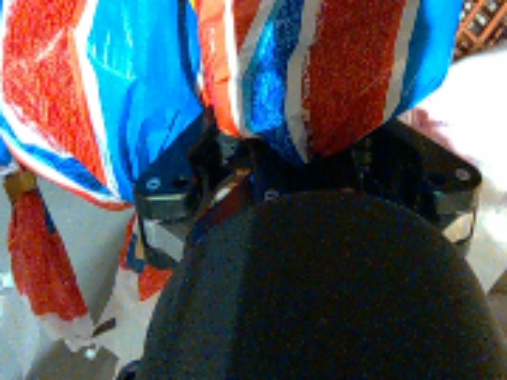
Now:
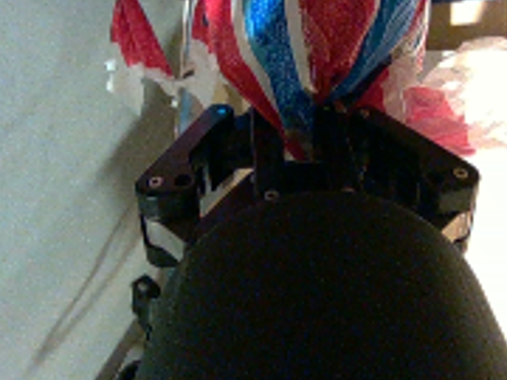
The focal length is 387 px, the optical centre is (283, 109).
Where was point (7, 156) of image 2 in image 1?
out of view
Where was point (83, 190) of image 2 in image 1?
out of view
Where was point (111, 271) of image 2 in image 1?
out of view
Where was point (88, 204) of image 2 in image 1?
out of view
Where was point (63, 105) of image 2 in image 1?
out of view
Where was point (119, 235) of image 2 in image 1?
out of view
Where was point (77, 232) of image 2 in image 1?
out of view
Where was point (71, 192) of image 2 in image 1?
out of view
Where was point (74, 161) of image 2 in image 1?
out of view
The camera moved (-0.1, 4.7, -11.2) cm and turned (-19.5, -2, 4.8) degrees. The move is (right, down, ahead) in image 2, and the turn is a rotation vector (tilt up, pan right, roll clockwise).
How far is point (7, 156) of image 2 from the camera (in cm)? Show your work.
Match in image 1: out of view, so can't triangulate
Estimated depth ~ 39.6 cm
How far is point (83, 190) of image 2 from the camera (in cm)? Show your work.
Match in image 1: out of view, so can't triangulate
Estimated depth ~ 53.1 cm
